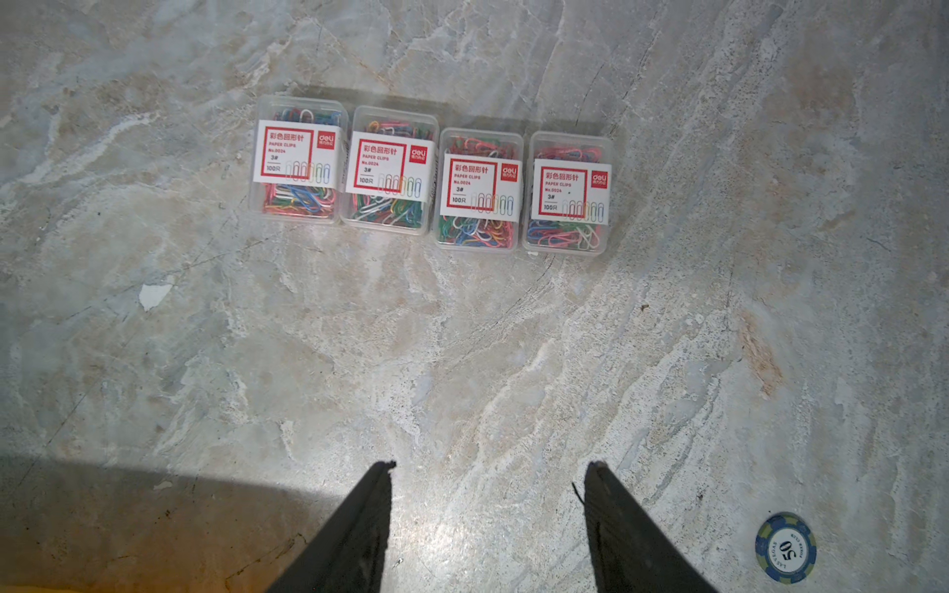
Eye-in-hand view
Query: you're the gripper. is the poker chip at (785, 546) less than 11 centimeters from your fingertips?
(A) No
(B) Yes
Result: A
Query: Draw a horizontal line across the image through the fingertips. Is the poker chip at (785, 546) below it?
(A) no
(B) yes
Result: B
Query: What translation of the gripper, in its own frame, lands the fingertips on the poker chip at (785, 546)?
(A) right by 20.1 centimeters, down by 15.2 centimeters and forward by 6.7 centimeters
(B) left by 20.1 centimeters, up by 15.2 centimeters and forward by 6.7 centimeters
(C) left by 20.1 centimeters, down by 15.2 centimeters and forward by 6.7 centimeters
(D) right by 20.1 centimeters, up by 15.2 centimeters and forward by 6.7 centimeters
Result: A
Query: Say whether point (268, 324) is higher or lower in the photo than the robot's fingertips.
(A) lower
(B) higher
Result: B
